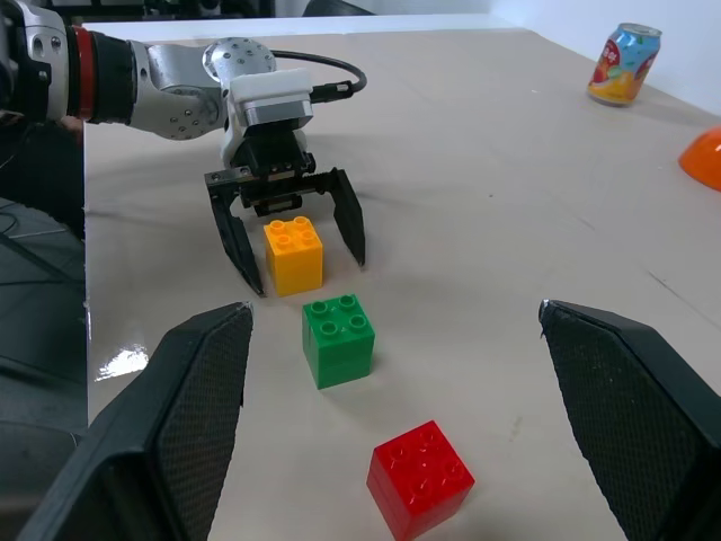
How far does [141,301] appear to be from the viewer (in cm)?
27.8

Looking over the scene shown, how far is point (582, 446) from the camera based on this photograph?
8.5 centimetres

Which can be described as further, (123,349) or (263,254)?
(263,254)

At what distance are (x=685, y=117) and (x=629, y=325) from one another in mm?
672

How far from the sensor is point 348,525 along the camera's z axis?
0.630 ft

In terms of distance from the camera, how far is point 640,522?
6.9 centimetres

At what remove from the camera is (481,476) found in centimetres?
21.0

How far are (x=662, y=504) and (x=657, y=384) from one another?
0.017 m

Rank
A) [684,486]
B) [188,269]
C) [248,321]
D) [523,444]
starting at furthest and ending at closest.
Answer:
[188,269] → [523,444] → [248,321] → [684,486]

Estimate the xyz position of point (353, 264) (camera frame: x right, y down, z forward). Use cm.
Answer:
(-0.3, -0.4, 31.5)

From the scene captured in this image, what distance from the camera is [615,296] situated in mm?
312

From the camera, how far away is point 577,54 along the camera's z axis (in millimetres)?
764

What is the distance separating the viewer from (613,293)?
12.35 inches

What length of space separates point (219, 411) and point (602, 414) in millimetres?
68

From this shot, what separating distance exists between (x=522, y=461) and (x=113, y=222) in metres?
0.313

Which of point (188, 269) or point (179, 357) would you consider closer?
point (179, 357)

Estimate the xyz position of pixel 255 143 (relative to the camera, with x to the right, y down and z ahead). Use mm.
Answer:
(-64, -79, 281)

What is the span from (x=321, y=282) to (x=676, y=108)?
1.987 feet

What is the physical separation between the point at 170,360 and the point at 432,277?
254mm

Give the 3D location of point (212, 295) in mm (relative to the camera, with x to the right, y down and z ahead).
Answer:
(-93, 17, 285)

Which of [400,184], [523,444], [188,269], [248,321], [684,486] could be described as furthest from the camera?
[400,184]

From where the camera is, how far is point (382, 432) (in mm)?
225
